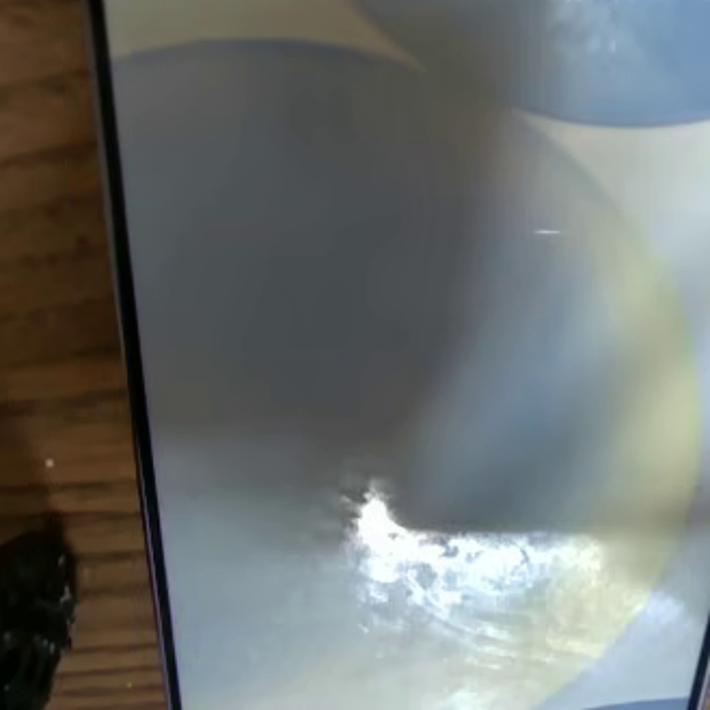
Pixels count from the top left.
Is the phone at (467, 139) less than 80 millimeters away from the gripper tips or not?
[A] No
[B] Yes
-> B
